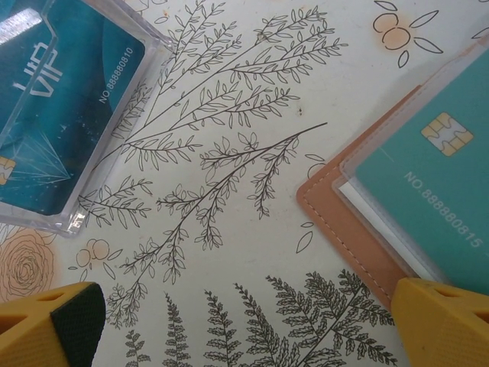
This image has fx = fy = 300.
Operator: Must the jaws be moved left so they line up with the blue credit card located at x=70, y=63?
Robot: Yes
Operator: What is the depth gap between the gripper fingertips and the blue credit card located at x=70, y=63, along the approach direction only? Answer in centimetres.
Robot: About 6 cm
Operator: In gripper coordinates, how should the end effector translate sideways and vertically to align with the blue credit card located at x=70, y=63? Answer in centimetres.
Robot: 7 cm to the left, then 6 cm up
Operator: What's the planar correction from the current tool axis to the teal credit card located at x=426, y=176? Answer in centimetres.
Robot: 5 cm to the right, then 3 cm up
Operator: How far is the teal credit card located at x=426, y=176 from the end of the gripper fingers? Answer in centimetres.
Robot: About 7 cm
